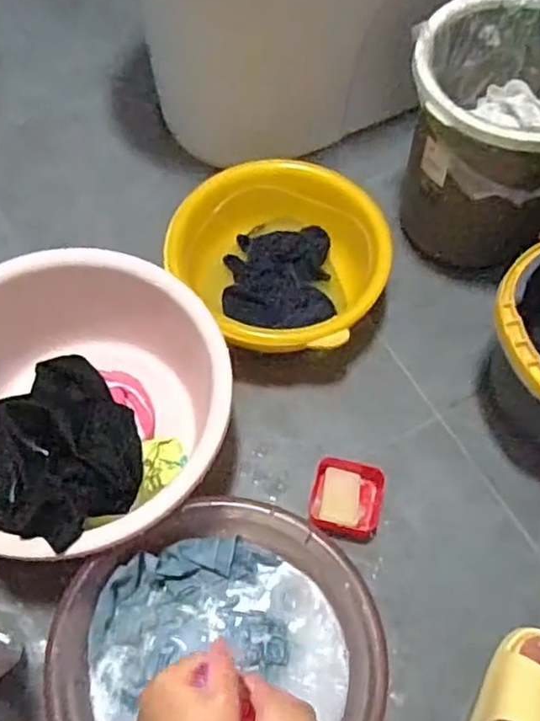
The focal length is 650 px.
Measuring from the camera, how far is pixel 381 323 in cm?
94.9

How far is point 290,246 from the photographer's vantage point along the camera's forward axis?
0.998 meters

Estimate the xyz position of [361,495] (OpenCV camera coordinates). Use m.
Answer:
(0.116, 0.173, 0.813)

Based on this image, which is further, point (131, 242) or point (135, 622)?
point (131, 242)

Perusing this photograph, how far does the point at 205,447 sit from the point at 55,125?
0.739 m

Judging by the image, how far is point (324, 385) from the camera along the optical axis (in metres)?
0.910

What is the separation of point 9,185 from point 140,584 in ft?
2.476

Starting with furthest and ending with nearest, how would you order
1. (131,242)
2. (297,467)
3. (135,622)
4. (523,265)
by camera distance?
(131,242), (297,467), (523,265), (135,622)

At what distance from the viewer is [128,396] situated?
0.832 metres

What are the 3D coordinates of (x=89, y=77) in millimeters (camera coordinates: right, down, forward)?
(-311, -477, 1182)

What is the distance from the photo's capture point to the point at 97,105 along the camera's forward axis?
1167mm

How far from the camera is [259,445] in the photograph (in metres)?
0.869

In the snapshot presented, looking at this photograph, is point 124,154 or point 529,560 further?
point 124,154

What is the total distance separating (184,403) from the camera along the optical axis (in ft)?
3.036

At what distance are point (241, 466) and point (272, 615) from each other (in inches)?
8.41

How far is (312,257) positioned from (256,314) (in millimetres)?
123

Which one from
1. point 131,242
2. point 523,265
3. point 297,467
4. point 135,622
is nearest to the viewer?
point 135,622

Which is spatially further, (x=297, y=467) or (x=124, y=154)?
(x=124, y=154)

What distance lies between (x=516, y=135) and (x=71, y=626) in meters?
0.730

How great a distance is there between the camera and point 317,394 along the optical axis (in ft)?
2.971

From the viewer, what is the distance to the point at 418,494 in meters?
0.844

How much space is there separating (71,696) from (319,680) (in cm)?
26.2

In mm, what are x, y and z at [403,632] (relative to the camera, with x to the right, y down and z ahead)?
(160, 326, 749)
